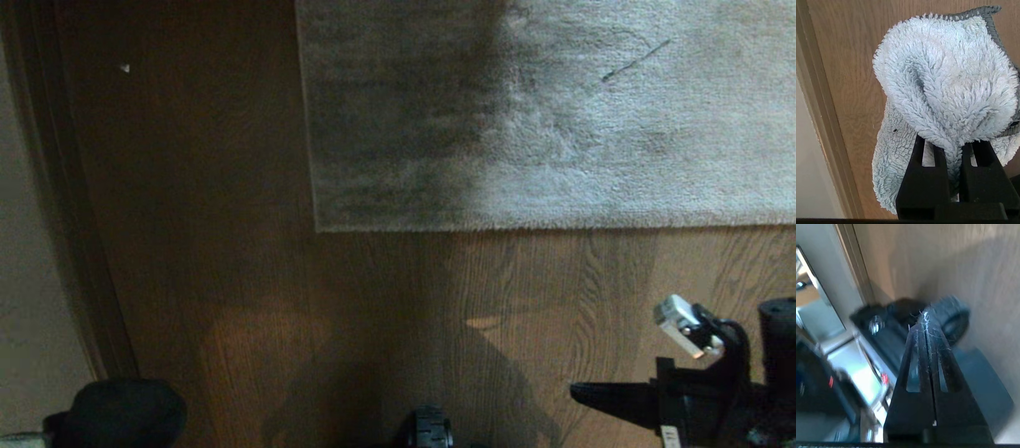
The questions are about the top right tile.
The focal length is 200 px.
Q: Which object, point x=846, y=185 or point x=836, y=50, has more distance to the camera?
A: Point x=846, y=185 lies farther out.
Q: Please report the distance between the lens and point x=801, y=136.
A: Looks like 42.6 centimetres.
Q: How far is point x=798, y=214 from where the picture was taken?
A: That's 41.3 centimetres.
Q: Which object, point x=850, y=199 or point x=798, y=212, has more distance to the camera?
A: Probably point x=850, y=199.
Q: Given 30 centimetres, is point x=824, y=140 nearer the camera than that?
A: no
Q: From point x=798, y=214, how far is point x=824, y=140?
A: I get 15.2 centimetres.
